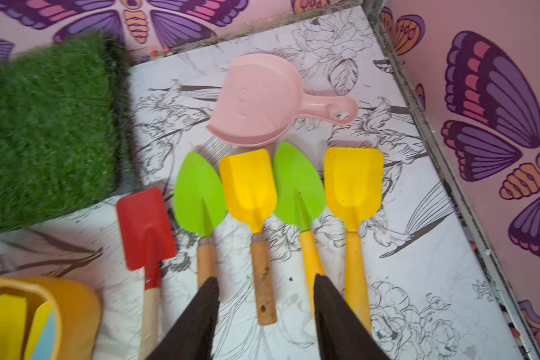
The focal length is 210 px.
To be level with the wooden handle at x=263, y=277, the gripper must still advance 0.097 m.
